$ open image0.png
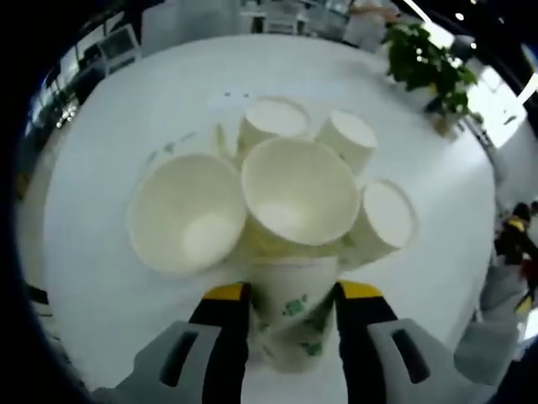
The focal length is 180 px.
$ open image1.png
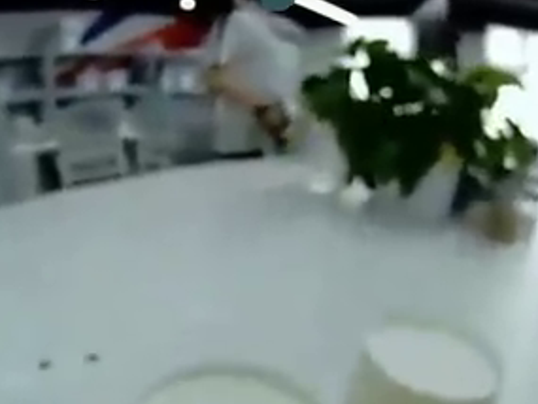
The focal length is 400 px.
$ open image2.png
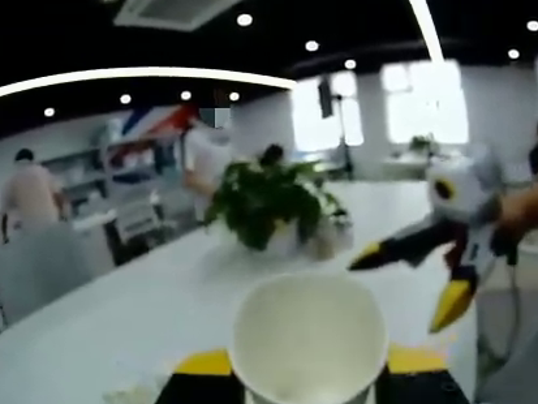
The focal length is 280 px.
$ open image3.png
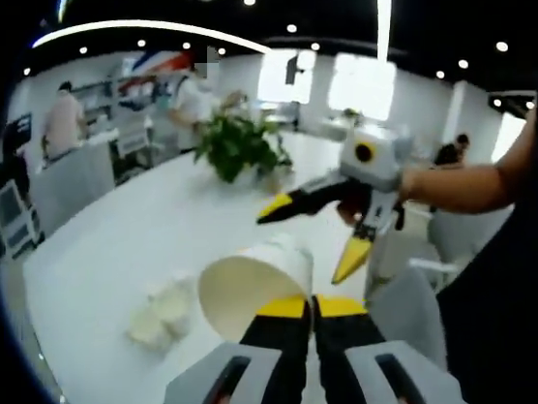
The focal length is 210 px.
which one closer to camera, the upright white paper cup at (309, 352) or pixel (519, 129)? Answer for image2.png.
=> the upright white paper cup at (309, 352)
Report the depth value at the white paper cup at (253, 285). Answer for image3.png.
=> 10.1 centimeters
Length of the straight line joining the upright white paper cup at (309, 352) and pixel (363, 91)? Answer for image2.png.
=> 594.1 centimeters
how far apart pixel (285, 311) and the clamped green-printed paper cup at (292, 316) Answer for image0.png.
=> 0.5 centimeters
